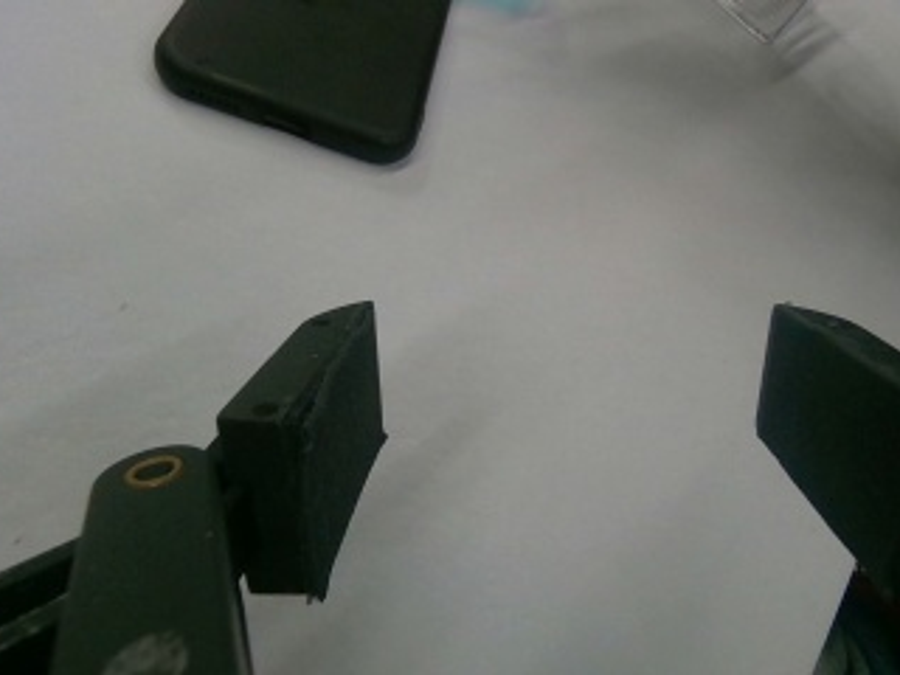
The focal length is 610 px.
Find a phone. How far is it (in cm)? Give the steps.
Position in the image: (316, 66)
Endpoints: (161, 81), (428, 81)
Span in the image = 428 − 161 = 267 px
Real span ≈ 8.1 cm
Distance = focal length × real span ÷ span in the image = 610 × 8.1 ÷ 267 = 18.5 cm
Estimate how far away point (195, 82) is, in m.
0.173
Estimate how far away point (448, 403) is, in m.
0.163
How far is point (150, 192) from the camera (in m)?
0.159
